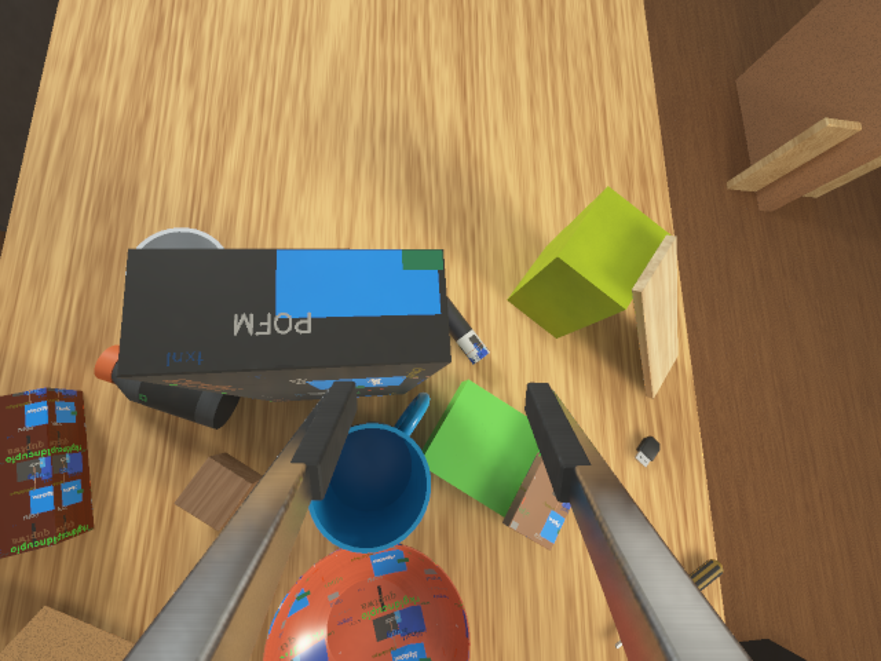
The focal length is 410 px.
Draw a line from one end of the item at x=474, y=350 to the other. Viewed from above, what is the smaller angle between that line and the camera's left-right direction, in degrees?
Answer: 53
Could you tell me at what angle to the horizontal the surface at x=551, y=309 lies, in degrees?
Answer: 90
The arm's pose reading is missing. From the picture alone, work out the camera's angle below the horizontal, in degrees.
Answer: 75
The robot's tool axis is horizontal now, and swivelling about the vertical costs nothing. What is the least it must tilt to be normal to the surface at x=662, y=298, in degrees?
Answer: 43
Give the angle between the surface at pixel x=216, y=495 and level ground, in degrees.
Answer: 0
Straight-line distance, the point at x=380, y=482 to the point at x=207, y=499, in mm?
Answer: 138
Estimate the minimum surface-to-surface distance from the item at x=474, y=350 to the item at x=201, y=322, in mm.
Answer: 44
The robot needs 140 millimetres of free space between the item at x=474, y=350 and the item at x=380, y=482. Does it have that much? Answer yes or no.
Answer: No
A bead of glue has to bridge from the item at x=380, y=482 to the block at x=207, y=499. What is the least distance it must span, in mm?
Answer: 52
